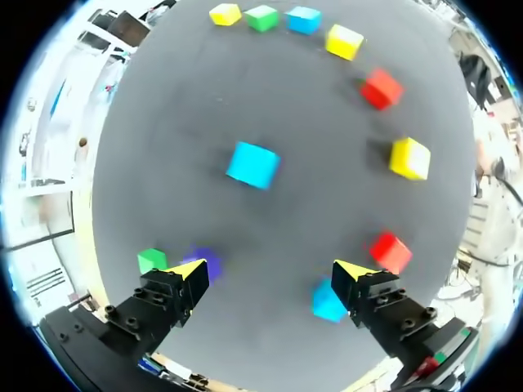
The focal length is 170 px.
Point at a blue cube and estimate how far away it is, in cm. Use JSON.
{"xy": [253, 167], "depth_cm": 13.4}
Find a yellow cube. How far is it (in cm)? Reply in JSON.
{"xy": [411, 157], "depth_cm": 11.3}
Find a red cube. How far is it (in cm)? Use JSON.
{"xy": [382, 90], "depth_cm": 11.0}
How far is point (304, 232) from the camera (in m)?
0.164
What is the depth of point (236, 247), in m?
0.175
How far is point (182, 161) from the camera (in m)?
0.175
